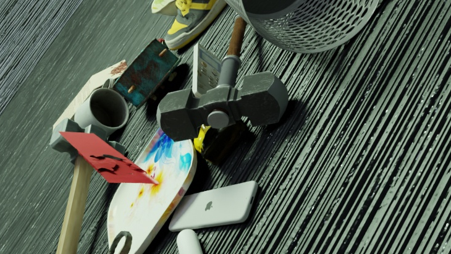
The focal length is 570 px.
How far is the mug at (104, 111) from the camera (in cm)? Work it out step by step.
Opposite edges: (117, 91), (83, 128)
Real size: about 9.6 cm
Apparent size = sqrt((117 - 83)^2 + (128 - 91)^2) = 50 px
Distance from the camera = focal length * real size / apparent size = 570 * 9.6 / 50 = 109.4 cm
